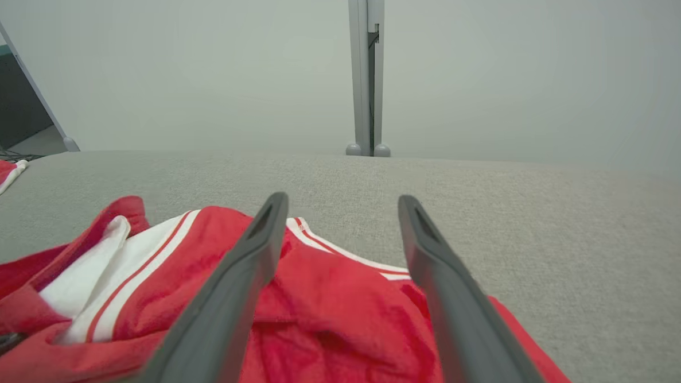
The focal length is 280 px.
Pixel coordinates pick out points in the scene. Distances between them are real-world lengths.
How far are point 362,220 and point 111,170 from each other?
38.8cm

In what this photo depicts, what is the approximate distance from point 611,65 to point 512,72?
0.165 meters

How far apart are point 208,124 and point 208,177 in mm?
446

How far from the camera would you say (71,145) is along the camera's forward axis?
90.6 centimetres

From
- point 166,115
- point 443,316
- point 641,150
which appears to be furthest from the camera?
point 166,115

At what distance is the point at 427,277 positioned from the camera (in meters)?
0.079

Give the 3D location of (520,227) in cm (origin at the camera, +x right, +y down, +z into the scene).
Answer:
(16.2, 3.3, 24.7)

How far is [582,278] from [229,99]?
0.727m

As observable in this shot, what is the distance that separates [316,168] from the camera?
36.8cm

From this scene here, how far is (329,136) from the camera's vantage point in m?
0.687

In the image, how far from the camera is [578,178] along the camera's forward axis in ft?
1.025

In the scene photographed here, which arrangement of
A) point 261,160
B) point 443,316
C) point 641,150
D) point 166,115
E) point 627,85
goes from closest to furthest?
point 443,316 < point 261,160 < point 627,85 < point 641,150 < point 166,115

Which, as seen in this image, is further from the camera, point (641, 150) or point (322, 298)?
point (641, 150)

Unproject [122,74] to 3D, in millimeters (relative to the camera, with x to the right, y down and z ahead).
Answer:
(-566, -303, 716)

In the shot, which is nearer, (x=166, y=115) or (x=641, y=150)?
(x=641, y=150)

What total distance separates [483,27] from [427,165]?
319 millimetres

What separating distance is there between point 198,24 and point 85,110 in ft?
1.668

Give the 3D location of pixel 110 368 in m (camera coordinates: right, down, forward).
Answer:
(-0.123, 0.095, 0.147)

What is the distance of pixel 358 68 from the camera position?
1.912ft

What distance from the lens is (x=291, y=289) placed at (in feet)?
0.532

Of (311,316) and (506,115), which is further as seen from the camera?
(506,115)

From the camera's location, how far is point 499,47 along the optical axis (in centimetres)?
49.7

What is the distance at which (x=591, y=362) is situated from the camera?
15.4 cm
